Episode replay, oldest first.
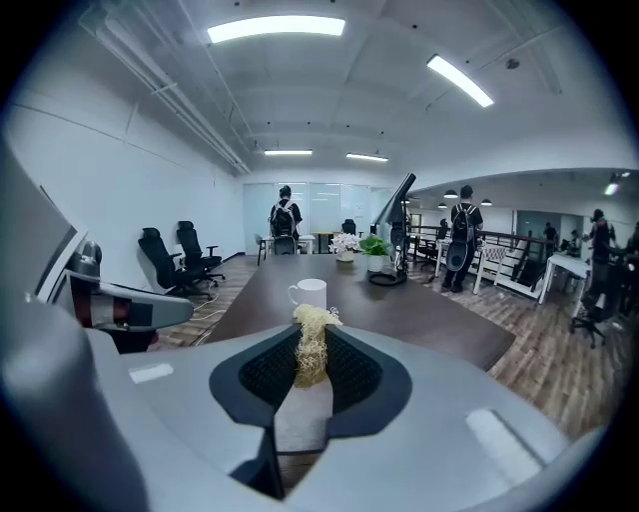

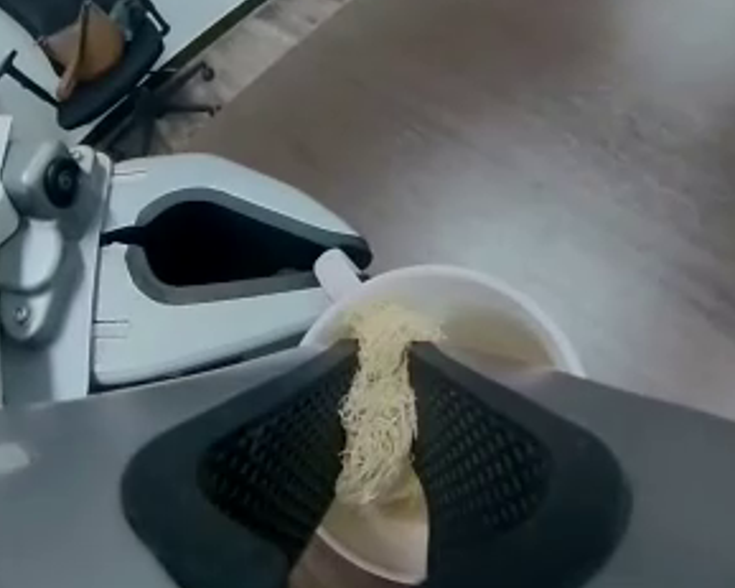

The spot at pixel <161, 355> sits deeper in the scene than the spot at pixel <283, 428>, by 0.03 m.
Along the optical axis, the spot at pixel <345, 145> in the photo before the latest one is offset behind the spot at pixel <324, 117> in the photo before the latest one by 1.04 m.
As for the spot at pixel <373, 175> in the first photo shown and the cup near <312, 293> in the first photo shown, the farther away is the spot at pixel <373, 175> in the first photo shown.
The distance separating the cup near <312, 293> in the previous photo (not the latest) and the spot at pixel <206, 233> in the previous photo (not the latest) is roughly 3.44 m.
